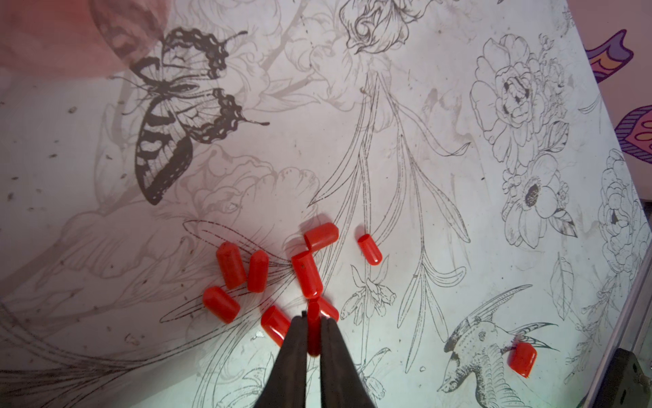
**Question:** What depth would a depth sensor at the camera report for the lone sleeve? (Unit: inches)
**Answer:** Approximately 7.3 inches

**Question:** Can you estimate how long the lone sleeve is? (Unit: inches)
**Answer:** Approximately 1.0 inches

